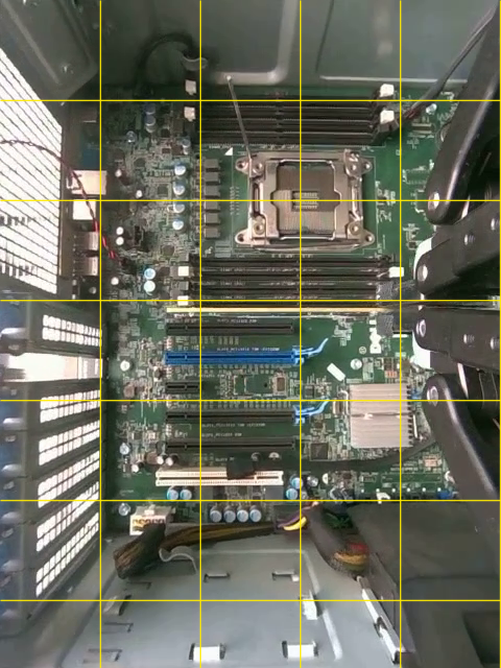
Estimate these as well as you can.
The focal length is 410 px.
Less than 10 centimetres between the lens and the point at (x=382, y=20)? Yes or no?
no
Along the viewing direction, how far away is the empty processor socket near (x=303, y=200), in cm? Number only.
30.4
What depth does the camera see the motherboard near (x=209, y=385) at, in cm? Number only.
29.5
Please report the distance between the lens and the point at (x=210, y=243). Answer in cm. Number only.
30.2
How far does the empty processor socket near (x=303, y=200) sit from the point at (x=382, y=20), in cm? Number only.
11.9
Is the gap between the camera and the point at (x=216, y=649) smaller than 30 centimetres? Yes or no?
yes
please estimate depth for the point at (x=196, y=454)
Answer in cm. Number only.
29.1
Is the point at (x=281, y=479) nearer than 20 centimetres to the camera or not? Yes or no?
no
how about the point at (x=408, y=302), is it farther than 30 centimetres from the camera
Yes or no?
no
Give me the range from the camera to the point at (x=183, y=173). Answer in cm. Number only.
29.9
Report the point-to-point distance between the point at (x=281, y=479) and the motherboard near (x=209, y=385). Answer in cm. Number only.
8.1
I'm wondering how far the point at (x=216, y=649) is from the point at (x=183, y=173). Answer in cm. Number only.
28.3
